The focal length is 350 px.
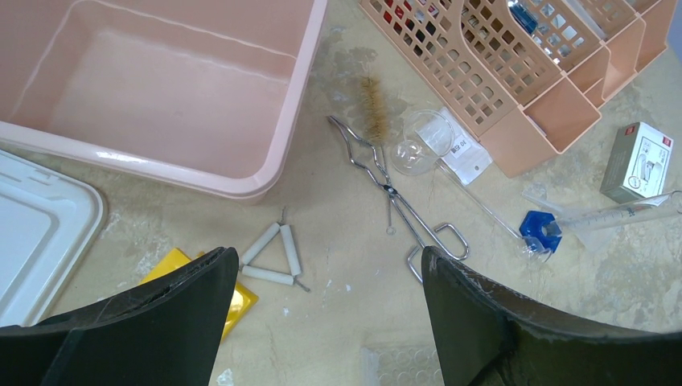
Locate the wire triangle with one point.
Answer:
(288,248)

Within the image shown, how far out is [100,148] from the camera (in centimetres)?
23.6

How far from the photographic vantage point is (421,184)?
427 millimetres

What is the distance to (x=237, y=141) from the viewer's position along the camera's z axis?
15.79 inches

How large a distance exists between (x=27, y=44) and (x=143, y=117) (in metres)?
0.11

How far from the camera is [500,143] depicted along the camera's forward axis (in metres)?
0.42

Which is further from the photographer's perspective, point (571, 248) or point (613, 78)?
point (613, 78)

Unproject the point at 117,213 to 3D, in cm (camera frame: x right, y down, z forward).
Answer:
(-24.2, 1.8, 36.2)

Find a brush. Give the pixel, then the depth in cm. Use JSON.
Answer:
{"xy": [372, 108], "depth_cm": 44.3}

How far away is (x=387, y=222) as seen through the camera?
16.04 inches

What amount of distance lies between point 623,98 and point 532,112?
0.19 meters

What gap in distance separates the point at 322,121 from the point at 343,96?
0.152ft

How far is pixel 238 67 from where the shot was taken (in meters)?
0.42

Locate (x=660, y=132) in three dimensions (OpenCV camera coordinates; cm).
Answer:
(42.8, -8.7, 46.5)

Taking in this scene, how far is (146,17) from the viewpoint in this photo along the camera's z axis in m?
0.38

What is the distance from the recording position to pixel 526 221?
0.43 meters

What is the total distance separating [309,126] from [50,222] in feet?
0.93

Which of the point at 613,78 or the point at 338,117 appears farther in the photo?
the point at 613,78

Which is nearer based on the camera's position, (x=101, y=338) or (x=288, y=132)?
(x=101, y=338)
